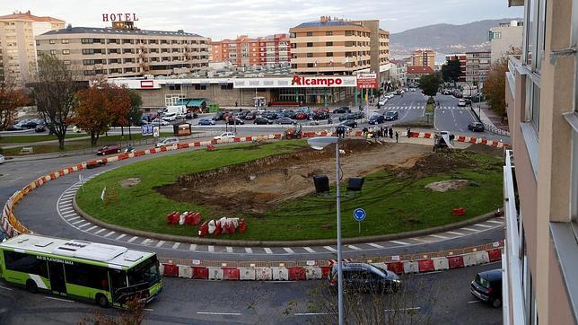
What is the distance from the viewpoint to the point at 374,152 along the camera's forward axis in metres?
45.1

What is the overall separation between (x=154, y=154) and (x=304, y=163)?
1627 cm

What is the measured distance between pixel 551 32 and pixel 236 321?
630 inches

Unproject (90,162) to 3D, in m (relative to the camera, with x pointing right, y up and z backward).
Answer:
(-16.66, -0.04, -45.62)

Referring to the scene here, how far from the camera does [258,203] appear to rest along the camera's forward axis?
102 feet

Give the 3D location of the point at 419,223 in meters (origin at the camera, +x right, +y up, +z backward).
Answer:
(6.17, -2.86, -25.73)

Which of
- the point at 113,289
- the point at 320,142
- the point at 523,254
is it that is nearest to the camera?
the point at 523,254

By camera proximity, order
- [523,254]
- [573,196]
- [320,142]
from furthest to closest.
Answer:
[320,142] > [523,254] > [573,196]

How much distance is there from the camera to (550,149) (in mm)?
2832

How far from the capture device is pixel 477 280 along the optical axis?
1797cm

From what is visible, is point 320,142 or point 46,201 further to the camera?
point 46,201

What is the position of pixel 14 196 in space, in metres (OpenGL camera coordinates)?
(-17.55, -2.15, -34.84)

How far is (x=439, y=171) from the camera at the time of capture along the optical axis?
35.4 meters

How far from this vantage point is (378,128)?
6034 centimetres

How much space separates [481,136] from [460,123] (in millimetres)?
10860

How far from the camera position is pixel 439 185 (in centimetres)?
3194

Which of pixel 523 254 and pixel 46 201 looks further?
pixel 46 201

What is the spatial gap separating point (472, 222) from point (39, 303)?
19.1m

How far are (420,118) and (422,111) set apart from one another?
10.1 metres

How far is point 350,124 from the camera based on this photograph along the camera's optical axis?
210ft

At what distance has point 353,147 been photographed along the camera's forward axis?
46531 mm

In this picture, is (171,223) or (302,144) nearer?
(171,223)

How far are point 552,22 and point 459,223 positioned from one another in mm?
24046
